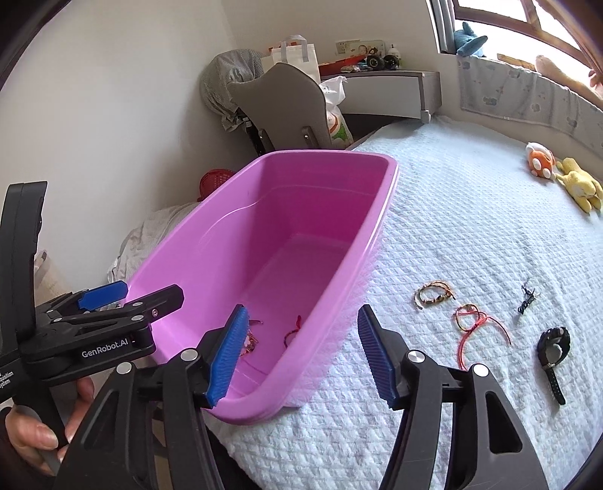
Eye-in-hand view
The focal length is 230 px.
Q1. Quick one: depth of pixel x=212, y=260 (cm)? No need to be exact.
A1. 35 centimeters

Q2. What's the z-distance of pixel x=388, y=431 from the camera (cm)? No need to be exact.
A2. 21 centimeters

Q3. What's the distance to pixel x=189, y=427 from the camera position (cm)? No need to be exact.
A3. 5 centimeters

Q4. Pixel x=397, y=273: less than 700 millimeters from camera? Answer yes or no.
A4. yes

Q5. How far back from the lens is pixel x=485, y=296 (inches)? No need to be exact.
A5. 12 inches

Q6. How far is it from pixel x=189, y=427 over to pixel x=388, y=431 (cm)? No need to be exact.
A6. 28 centimeters

